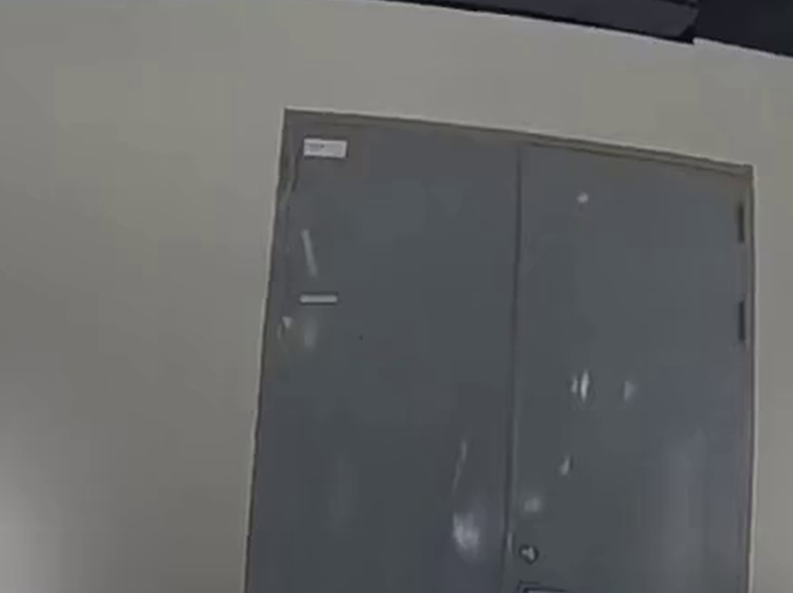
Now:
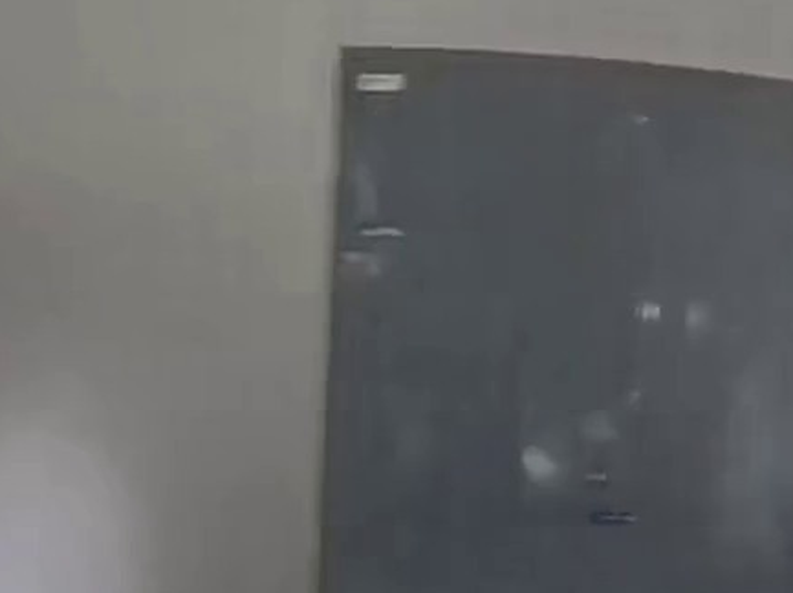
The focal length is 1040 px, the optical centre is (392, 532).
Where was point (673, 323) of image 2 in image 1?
[607, 399]
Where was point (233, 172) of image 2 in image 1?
[174, 232]
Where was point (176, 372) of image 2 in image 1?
[108, 431]
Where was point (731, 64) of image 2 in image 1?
[673, 146]
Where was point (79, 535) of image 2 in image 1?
[3, 592]
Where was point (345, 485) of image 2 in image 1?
[273, 553]
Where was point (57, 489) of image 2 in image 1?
out of view
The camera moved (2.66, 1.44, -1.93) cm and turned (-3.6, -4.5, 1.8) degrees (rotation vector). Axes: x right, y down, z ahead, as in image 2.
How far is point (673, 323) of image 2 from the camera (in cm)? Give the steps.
Same point in image 1: (607, 399)
Lens distortion: too large to triangulate
Estimated depth ≈ 288.5 cm
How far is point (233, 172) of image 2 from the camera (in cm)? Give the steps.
Same point in image 1: (174, 232)
Lens distortion: too large to triangulate
Estimated depth ≈ 287.7 cm
